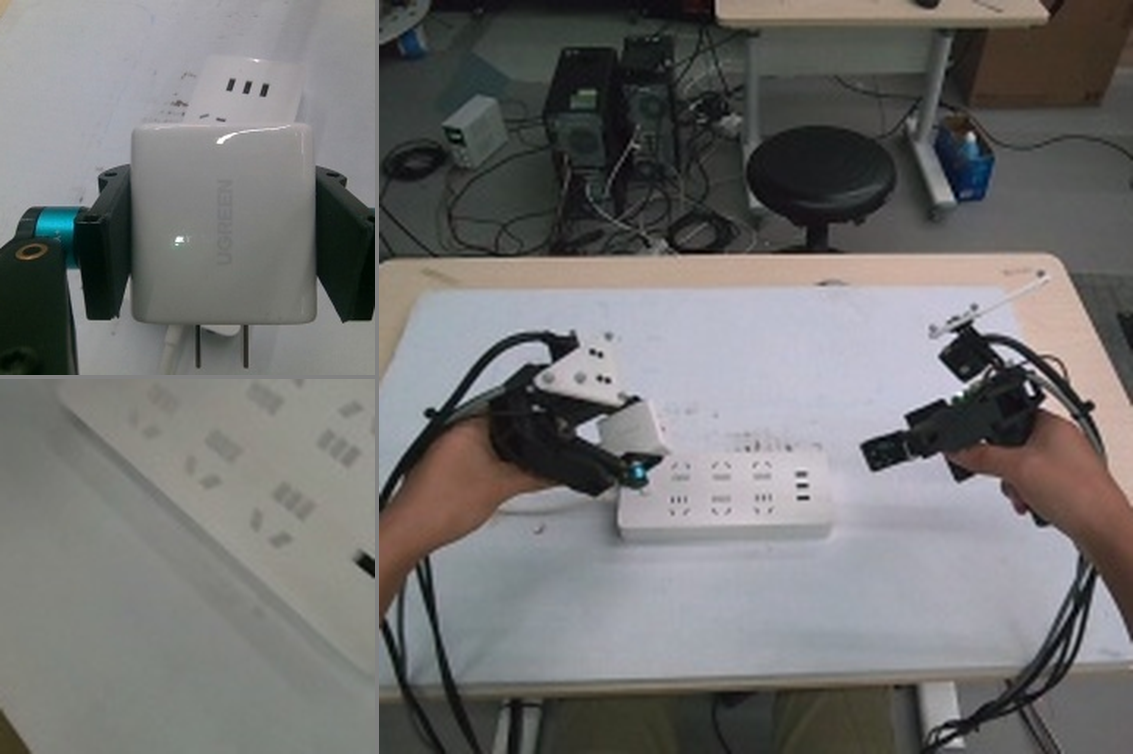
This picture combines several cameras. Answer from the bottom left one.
Please verify whether the lens is less than 10 cm from the power strip seen at <309, 498>. Answer in JSON.
=> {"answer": false}
Check whether the spot at pixel <190, 591> lies at a greater depth than the spot at pixel <334, 707>. Answer in JSON.
=> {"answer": true}
Camera-to-spot at pixel <142, 729> range (centimeters)? Round it. Answer in JSON.
=> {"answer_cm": 30}
